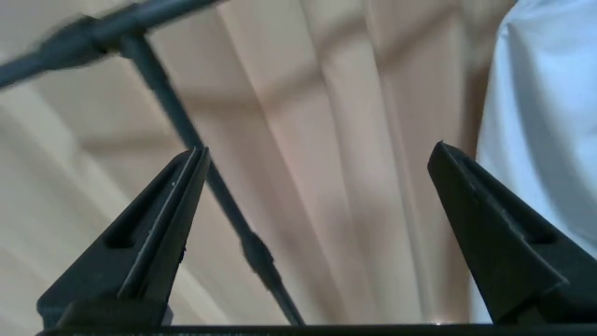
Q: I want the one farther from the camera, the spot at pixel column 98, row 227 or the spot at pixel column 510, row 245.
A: The spot at pixel column 98, row 227
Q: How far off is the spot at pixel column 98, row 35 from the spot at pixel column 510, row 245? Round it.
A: Around 0.30 m
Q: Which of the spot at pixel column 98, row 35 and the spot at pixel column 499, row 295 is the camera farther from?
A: The spot at pixel column 98, row 35
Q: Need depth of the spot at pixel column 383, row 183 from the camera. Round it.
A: Around 0.52 m
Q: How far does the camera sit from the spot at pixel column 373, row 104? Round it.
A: Around 0.44 m
